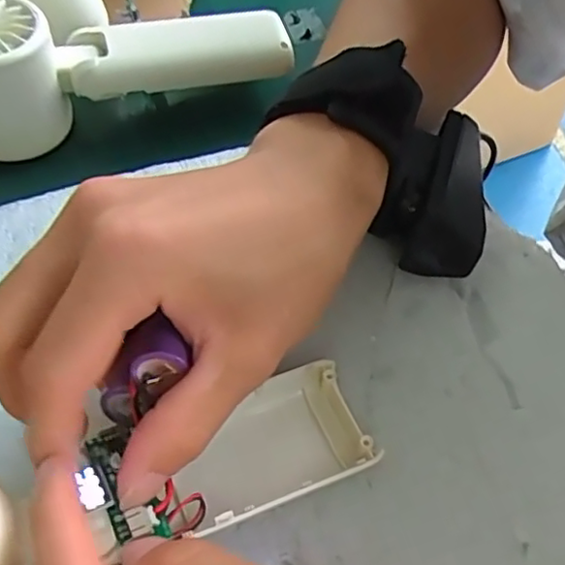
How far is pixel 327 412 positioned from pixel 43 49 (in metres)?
0.201

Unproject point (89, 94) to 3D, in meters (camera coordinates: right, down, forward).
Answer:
(-0.090, -0.087, 0.309)

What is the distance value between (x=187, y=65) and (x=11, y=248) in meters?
0.117

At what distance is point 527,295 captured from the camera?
0.816 feet

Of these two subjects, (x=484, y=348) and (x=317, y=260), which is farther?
(x=484, y=348)

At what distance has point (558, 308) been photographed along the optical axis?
24.3 centimetres

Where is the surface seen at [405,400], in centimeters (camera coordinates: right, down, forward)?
(4.6, 4.4, 23.1)

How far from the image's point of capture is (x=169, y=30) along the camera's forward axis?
334 millimetres

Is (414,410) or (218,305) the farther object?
(414,410)

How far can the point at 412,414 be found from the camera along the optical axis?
22.7 cm

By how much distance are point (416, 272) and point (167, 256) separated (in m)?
0.125

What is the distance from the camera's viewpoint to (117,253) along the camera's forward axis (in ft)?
0.528

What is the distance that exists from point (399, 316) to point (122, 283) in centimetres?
12.6

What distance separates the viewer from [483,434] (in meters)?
0.220

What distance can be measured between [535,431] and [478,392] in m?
0.024

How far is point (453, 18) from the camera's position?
0.964 ft

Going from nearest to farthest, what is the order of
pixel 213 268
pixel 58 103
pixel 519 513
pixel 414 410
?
pixel 213 268
pixel 519 513
pixel 414 410
pixel 58 103

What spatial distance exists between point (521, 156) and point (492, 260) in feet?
3.838

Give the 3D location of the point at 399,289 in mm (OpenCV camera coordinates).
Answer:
(48, 3, 257)

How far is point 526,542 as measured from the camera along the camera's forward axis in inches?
7.89

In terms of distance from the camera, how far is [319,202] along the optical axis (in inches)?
7.67

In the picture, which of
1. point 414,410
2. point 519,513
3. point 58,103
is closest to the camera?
point 519,513

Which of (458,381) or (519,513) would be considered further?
(458,381)
